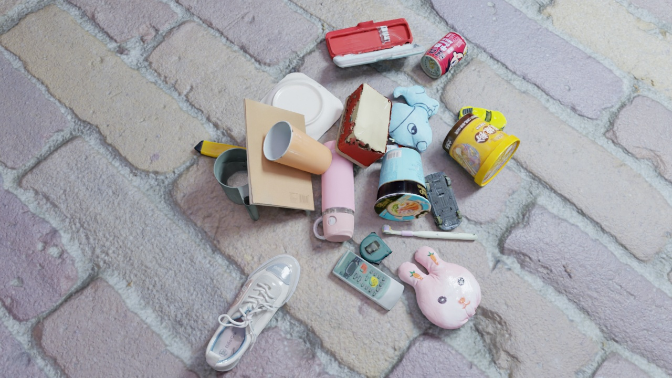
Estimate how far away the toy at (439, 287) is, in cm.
90.7
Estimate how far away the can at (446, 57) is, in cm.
108.7
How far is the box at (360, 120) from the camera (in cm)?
97.6
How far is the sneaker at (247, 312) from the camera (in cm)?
86.6
